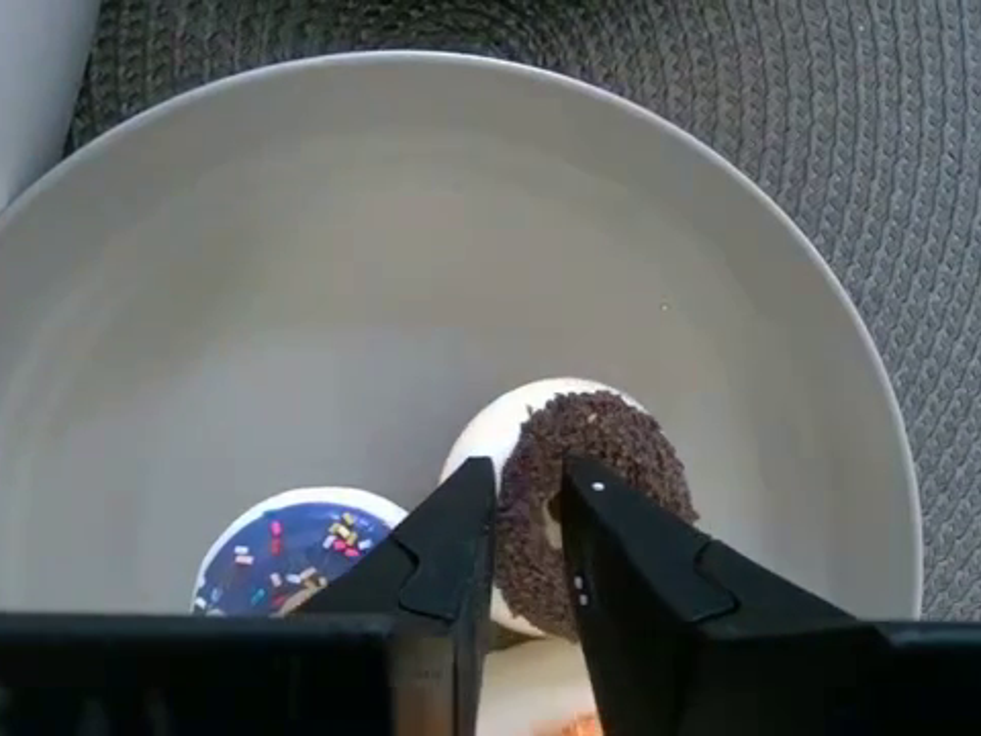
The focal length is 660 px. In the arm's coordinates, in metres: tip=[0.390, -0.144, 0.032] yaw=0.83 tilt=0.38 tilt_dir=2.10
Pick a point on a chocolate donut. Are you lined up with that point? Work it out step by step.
Chocolate donut: at (624, 444)
Going straight down, the gripper lands at: (528, 489)
Offset right in the image ≈ 0.017 m
Offset up in the image ≈ 0.007 m
Image right, in the arm's axes = (cos(yaw), sin(yaw)) = (cos(0.83), sin(0.83)) = (0.675, 0.738)
Image up, in the arm's axes = (-sin(yaw), cos(yaw)) = (-0.738, 0.675)
Move = offset right × image right + offset up × image up = 0.017 × (0.675, 0.738) + 0.007 × (-0.738, 0.675) = (0.006, 0.017) m
Goal = tip + move = (0.390, -0.144) + (0.006, 0.017) = (0.396, -0.127) m
Distance to move = √(0.006² + 0.017²) = 0.018 m
Lined up (within 0.02 m)? 0.018 < 0.02, so yes
